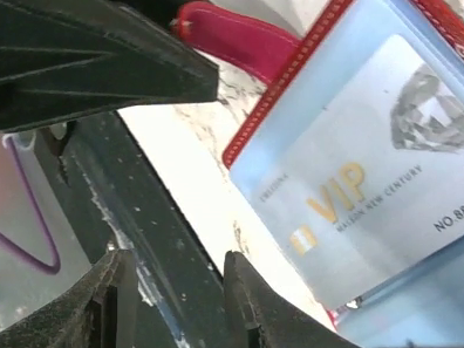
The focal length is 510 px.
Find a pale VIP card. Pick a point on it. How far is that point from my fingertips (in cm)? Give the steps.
Where the fingertips would meet: at (178, 260), depth: about 14.9 cm
Pale VIP card: at (395, 175), depth: about 14.9 cm
Ahead = object depth - fingertip depth = 14.9 - 14.9 = 0.0 cm
Right of the fingertips: about 6.4 cm
Down from the fingertips: about -2.5 cm
Straight-line distance = sqrt(ahead^2 + right^2 + down^2) = sqrt(0.0^2 + 6.4^2 + (-2.5)^2) = 6.9 cm
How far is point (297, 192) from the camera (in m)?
0.181
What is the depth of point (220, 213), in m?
0.240
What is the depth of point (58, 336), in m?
0.082
